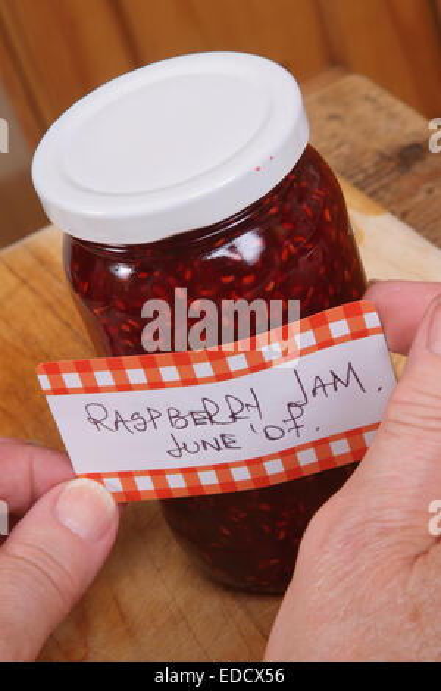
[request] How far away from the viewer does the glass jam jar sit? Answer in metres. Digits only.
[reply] 0.343
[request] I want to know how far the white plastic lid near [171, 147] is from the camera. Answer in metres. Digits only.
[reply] 0.354
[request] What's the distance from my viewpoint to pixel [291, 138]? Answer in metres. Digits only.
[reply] 0.344
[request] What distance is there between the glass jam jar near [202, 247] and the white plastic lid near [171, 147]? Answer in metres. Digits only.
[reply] 0.027
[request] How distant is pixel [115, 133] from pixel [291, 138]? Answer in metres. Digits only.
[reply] 0.048
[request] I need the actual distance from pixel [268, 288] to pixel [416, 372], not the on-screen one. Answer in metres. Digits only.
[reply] 0.039
